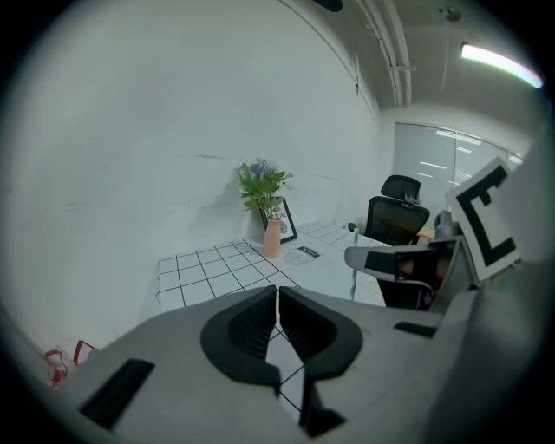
What depth would a depth sensor at the camera report for the spot at pixel 179,191? Tell me briefly. I'd estimate 341 mm.
Check whether the distance from the camera to the spot at pixel 159,190 exceeds 100 mm. Yes or no? yes
Checking: how far is the spot at pixel 317,183 from my camera right now? Tell me briefly. Somewhere near 818 mm.
Tell me the depth offset from the spot at pixel 237,163 to the spot at pixel 381,179. Tell me briefly. About 1494 mm.
Depth to the spot at pixel 292,273, please. Tell me briefly. Its depth is about 374 mm.
The spot at pixel 206,120 is how far from the camera? Tell me briefly. 323 mm.
